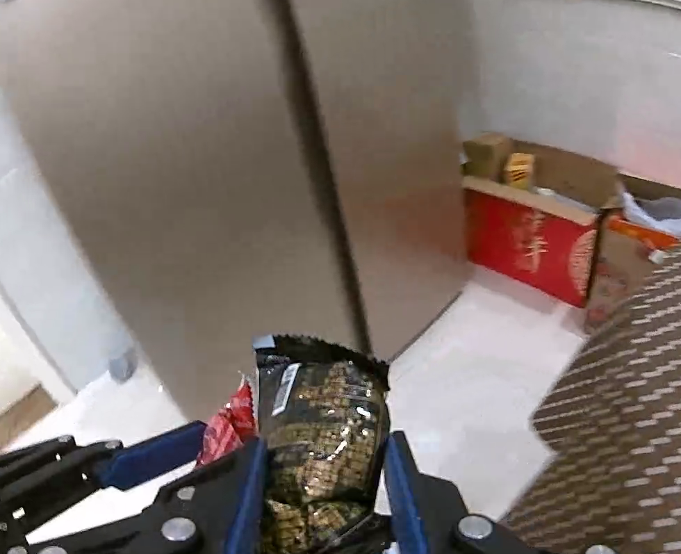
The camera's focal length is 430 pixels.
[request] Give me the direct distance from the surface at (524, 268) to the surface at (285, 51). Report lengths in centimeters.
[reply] 97.0 cm
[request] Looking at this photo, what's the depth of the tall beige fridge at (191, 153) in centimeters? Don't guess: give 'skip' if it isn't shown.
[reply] 60.5 cm
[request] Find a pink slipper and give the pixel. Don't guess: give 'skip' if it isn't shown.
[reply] skip
